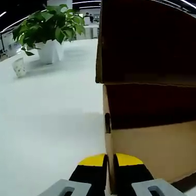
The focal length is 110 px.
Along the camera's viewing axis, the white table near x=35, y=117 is 25 cm out.
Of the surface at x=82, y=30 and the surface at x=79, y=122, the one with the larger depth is the surface at x=82, y=30.
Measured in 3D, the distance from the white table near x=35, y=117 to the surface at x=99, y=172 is 24 cm.
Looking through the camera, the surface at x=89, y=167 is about 8 cm away.
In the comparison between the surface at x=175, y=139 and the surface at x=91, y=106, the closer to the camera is the surface at x=175, y=139.
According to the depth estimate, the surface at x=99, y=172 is 7 cm from the camera.
